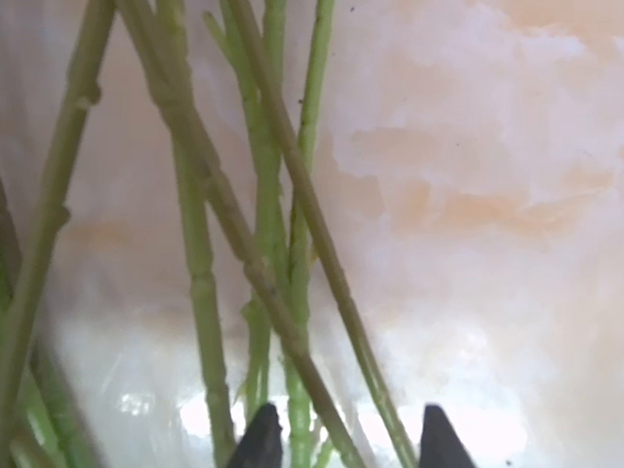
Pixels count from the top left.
Checking: how far is the spot at 279,355 from my camera right now? A rough figure will do. Say it as you would aloud.
thirteen centimetres
From the camera, how far is the spot at 474,167? A rough figure will do. Say it as you would aloud.
twelve centimetres
What depth would a depth sensor at the camera report for the spot at 606,167? A rough figure will do. Say it as you would aloud.
thirteen centimetres
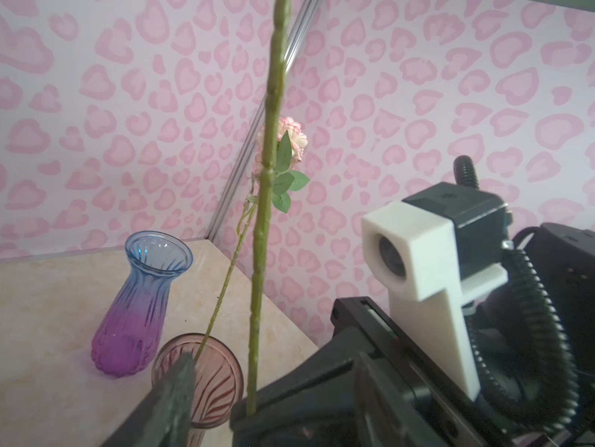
Checking: how far is the spot at 388,359 from my camera right now? A rough figure will do. Say it as you would aloud.
thirteen centimetres
From the camera, how far is the spot at 122,212? A rough figure will do. Say it as you would aloud.
sixty-two centimetres
What depth would a depth sensor at the camera report for the spot at 122,293? A rough figure will do. Say it as you would aloud.
thirty-six centimetres
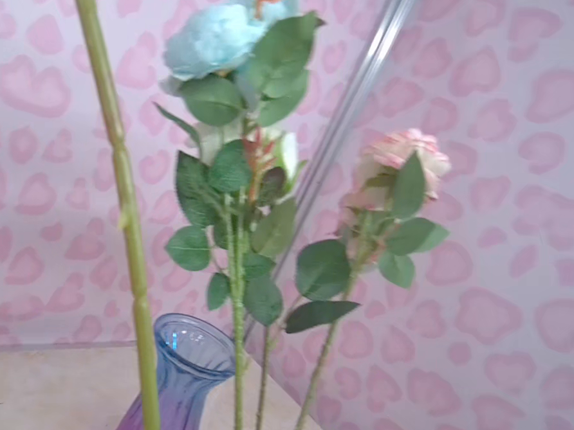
Checking: how far is the spot at 302,308 from my camera right now? A rough figure will do. Say it as you would aloud.
thirty-five centimetres
From the camera, how far is the spot at 194,178? A rough figure will do. Say it as you would aloud.
thirty centimetres
What depth would a depth sensor at the camera report for the spot at 479,401? A rough figure will do. Say it as you would aloud.
seventy-eight centimetres
